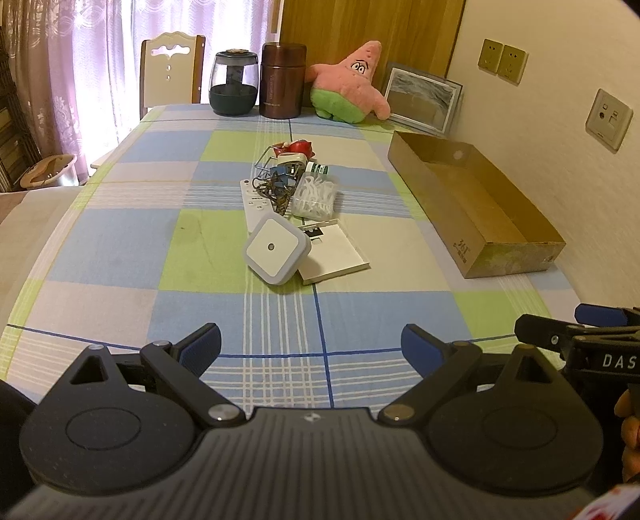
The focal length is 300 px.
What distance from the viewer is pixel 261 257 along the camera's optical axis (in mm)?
316

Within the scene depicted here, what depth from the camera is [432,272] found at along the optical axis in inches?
14.52

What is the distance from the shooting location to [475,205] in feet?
1.677

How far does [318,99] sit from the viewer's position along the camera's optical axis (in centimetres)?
67.8

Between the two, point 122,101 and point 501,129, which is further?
point 122,101

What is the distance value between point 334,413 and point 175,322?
256mm

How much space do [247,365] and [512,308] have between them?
34.3 centimetres

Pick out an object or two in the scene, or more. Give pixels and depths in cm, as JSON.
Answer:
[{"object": "table", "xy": [120, 248], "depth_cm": 32.6}]

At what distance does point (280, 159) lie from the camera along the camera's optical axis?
0.473 meters

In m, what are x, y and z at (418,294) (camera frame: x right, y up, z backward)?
(0.127, -0.048, -0.339)

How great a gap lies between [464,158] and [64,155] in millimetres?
2174

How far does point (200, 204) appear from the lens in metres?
0.410

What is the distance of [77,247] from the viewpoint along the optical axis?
1.028ft

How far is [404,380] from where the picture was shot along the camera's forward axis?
0.259m

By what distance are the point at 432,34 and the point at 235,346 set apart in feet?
2.970

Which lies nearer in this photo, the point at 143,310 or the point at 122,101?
the point at 143,310

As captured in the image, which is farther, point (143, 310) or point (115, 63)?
point (115, 63)

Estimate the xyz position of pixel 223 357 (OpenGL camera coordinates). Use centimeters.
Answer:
(-8.1, -9.5, -25.5)
